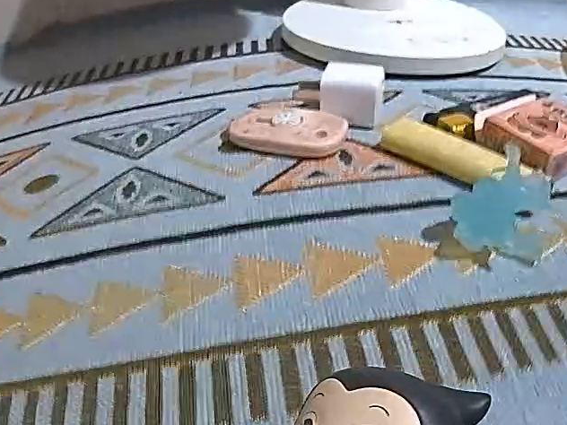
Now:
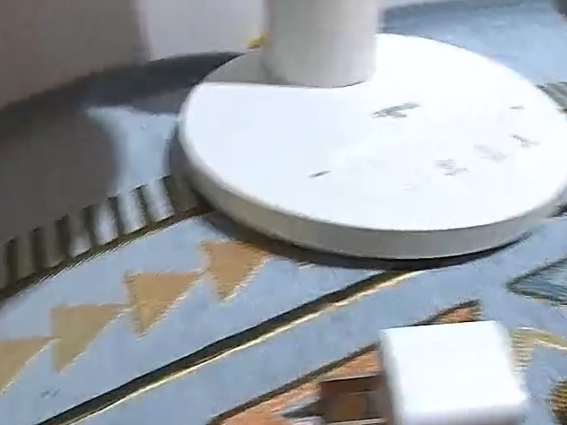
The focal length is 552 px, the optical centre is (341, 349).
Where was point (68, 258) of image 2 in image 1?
[209, 57]
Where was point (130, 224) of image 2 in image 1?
[245, 51]
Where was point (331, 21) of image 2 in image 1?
out of view
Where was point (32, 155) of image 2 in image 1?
[200, 22]
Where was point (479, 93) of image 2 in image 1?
[457, 21]
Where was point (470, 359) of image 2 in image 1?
[361, 71]
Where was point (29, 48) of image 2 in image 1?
out of view
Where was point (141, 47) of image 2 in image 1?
out of view
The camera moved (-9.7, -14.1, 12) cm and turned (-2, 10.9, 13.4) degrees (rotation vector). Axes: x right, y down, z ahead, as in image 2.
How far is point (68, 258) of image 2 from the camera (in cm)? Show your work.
Match in image 1: (209, 57)
Lens distortion: too large to triangulate
Depth by eye ≈ 17.0 cm
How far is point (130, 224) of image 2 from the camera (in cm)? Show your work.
Match in image 1: (245, 51)
Lens distortion: too large to triangulate
Depth by eye ≈ 18.0 cm
